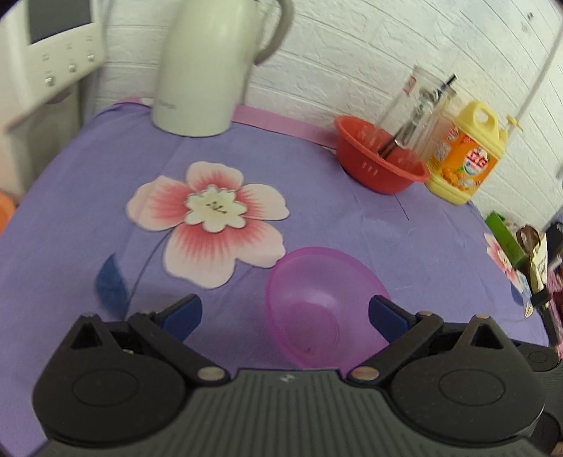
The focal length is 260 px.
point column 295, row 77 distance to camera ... 40.2 centimeters
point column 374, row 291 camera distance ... 19.4 centimeters
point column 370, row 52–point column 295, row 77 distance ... 14.7 centimeters
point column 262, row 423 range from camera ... 4.3 centimeters
